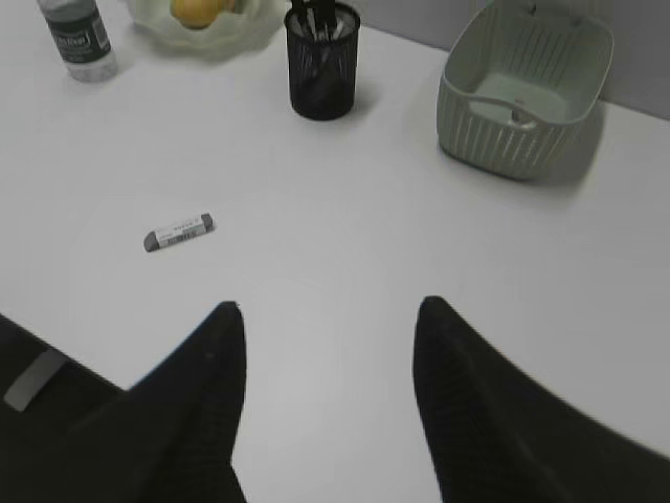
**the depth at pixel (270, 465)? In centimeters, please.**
36.7 cm.

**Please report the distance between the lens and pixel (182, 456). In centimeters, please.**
7.3 cm.

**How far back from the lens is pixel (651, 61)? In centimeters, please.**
58.4 cm.

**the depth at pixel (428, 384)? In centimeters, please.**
10.8 cm.

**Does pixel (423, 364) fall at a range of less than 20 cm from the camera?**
Yes.

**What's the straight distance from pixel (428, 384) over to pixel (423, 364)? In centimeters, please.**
0.5 cm.

